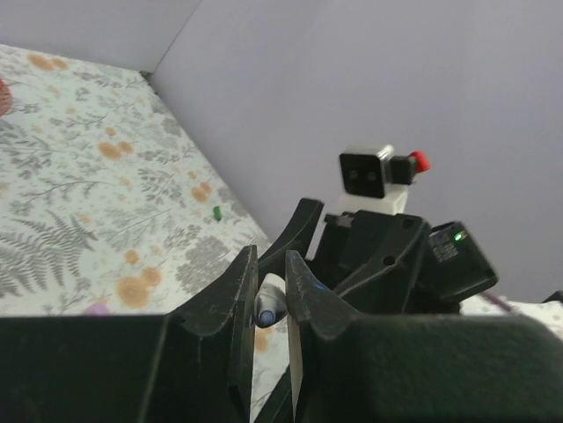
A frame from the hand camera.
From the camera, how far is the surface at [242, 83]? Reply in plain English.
780 mm from the camera.
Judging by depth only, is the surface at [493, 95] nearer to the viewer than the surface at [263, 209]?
yes
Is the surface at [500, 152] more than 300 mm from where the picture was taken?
yes
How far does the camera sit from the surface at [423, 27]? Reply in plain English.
Around 616 mm.
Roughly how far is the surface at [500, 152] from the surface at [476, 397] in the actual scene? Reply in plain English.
Around 704 mm, point to point.
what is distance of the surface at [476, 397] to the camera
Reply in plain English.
About 29 mm from the camera.
